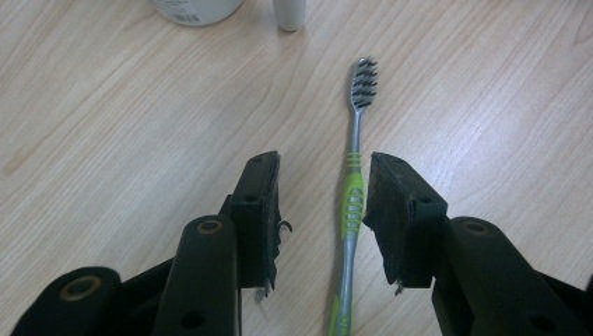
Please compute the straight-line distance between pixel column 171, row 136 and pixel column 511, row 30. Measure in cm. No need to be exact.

22

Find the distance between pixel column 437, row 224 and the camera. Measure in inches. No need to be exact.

3

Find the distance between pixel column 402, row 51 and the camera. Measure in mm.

188

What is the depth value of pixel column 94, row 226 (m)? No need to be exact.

0.19

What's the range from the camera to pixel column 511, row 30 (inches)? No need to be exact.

7

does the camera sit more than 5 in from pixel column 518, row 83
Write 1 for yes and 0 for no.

1

